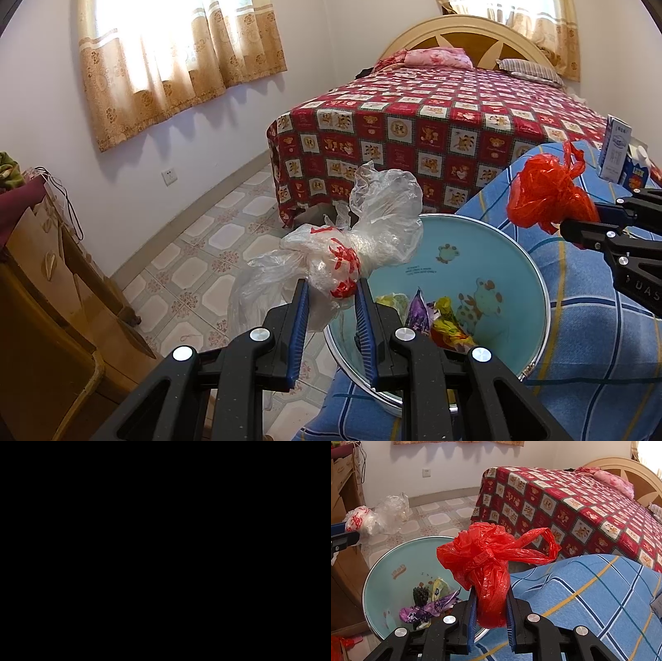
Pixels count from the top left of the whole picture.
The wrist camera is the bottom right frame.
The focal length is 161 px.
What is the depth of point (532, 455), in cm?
203.9
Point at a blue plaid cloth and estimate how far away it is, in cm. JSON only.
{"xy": [595, 599], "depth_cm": 21.0}
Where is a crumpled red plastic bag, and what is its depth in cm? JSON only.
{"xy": [486, 560], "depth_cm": 11.2}
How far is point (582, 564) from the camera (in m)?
0.272
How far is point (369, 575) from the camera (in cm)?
20.4
